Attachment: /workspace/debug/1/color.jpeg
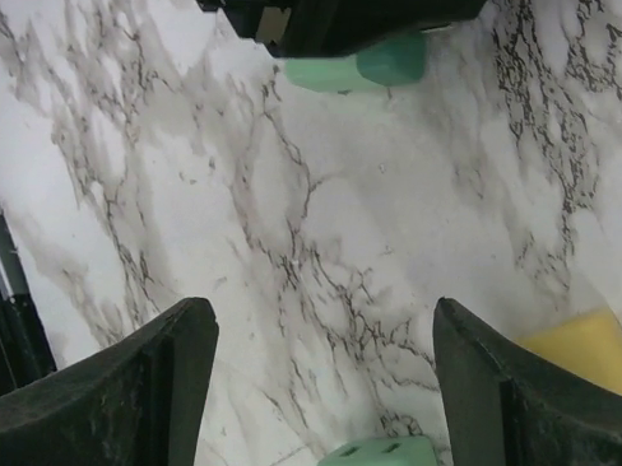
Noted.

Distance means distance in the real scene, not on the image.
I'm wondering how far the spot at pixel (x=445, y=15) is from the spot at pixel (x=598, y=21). 4.9 centimeters
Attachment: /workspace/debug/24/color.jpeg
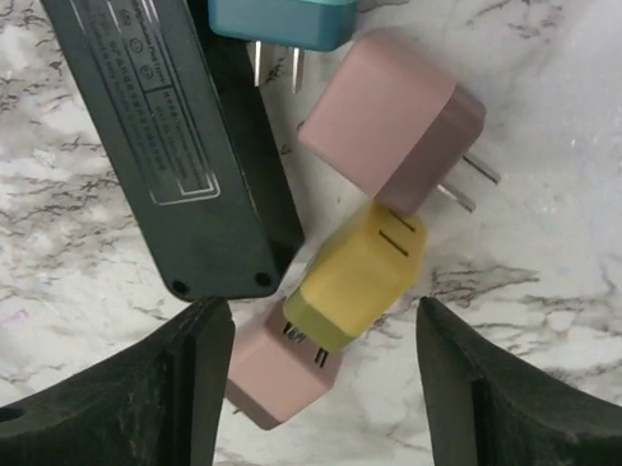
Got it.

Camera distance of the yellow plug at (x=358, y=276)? 17.7 centimeters
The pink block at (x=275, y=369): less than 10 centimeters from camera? no
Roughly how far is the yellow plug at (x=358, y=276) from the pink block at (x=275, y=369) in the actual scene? 7.1 centimeters
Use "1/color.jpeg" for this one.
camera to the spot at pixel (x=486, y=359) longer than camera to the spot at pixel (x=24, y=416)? yes
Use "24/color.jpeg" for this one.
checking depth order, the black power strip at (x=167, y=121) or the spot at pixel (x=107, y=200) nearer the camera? the black power strip at (x=167, y=121)
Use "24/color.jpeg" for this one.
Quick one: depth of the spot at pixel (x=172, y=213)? 19.8 centimeters
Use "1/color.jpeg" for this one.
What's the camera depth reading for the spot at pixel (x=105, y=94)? 30.0 centimeters
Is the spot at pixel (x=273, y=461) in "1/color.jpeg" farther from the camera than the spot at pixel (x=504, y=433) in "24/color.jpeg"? yes
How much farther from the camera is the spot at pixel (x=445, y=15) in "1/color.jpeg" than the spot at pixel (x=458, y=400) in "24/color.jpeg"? 6.9 centimeters
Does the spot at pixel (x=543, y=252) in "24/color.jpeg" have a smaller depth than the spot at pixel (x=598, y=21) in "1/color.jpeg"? no
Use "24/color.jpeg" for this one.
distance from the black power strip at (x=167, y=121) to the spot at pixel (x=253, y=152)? 2.9 centimeters
